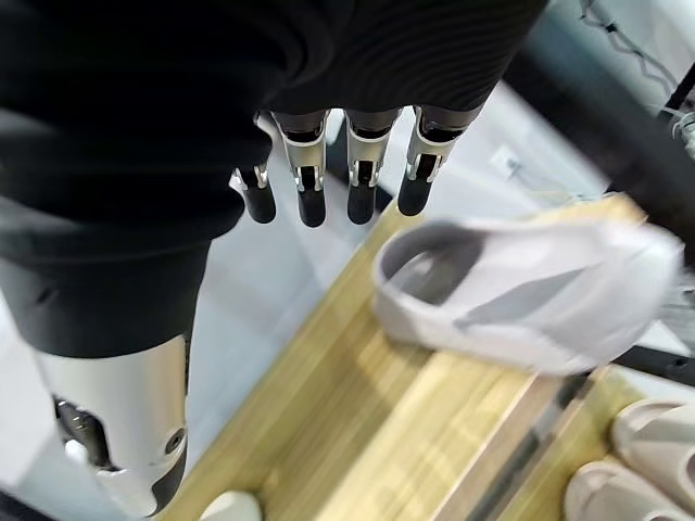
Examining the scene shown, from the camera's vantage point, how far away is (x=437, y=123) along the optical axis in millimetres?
115

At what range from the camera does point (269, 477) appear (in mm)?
423

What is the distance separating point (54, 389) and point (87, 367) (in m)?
0.01

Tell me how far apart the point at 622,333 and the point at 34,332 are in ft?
0.72

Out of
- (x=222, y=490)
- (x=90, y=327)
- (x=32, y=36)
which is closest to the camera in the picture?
(x=32, y=36)

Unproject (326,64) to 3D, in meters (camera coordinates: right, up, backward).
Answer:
(-0.001, 0.040, -0.065)

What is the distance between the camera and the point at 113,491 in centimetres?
8.4

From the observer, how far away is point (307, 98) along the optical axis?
8.0cm

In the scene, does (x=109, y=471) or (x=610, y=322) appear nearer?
(x=109, y=471)

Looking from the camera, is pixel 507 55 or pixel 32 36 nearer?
pixel 32 36

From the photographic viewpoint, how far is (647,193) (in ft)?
0.75

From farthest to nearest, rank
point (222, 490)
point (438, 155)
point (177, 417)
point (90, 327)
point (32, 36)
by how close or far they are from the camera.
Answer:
point (222, 490) > point (438, 155) > point (177, 417) > point (90, 327) > point (32, 36)

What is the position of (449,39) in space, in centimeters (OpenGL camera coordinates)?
(2.2, 4.5, -6.5)

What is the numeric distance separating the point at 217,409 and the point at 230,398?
2.2 centimetres

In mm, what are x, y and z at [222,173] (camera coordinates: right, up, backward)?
(-19, 19, -61)

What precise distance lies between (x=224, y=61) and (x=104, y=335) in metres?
0.05

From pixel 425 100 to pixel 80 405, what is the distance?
0.10m

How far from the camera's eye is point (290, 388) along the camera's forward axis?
429 mm

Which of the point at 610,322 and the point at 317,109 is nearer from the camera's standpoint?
the point at 317,109

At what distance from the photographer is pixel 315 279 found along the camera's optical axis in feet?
1.59

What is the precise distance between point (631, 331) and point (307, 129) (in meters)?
0.18

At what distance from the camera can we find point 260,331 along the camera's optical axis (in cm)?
47.5

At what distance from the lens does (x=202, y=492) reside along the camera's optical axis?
41.7 cm
